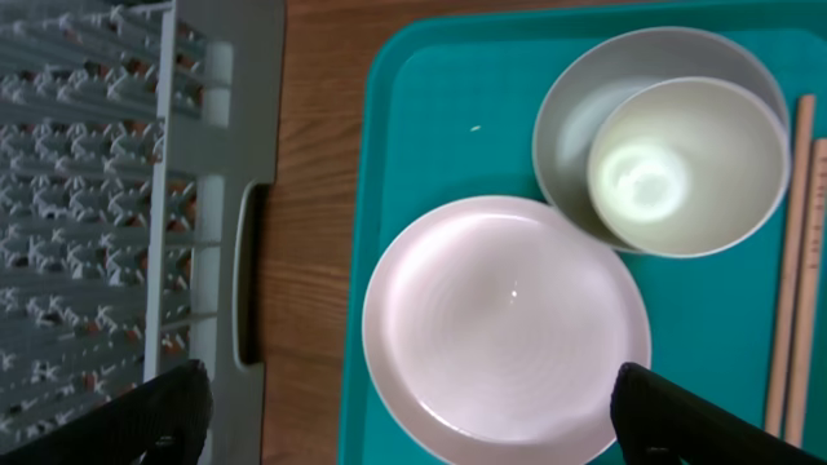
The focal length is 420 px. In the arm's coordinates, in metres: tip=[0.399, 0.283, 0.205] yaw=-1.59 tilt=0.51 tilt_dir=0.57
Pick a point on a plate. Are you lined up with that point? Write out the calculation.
Plate: at (507, 323)
Spot straight below the gripper: (500, 277)
Error right in the image ≈ 0.005 m
Error up in the image ≈ -0.033 m
Image right, in the arm's axes = (cos(yaw), sin(yaw)) = (cos(-1.59), sin(-1.59)) = (-0.019, -1.000)
Image up, in the arm's axes = (-sin(yaw), cos(yaw)) = (1.000, -0.019)
Move = error right × image right + error up × image up = 0.005 × (-0.019, -1.000) + (-0.033) × (1.000, -0.019) = (-0.033, -0.004) m
Goal = tip + move = (0.399, 0.283) + (-0.033, -0.004) = (0.366, 0.279) m
Distance to move = √((-0.033)² + (-0.004)²) = 0.033 m
Lined up (within 0.02 m)? 0.033 ≥ 0.02, so no
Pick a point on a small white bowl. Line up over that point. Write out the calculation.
Small white bowl: at (688, 156)
Spot straight below the gripper: (500, 277)
Error right in the image ≈ 0.107 m
Error up in the image ≈ 0.075 m
Image right, in the arm's axes = (cos(yaw), sin(yaw)) = (cos(-1.59), sin(-1.59)) = (-0.019, -1.000)
Image up, in the arm's axes = (-sin(yaw), cos(yaw)) = (1.000, -0.019)
Move = error right × image right + error up × image up = 0.107 × (-0.019, -1.000) + 0.075 × (1.000, -0.019) = (0.073, -0.108) m
Goal = tip + move = (0.399, 0.283) + (0.073, -0.108) = (0.472, 0.175) m
Distance to move = √(0.073² + (-0.108)²) = 0.130 m
Already lined up (within 0.02 m)? 0.130 ≥ 0.02, so no
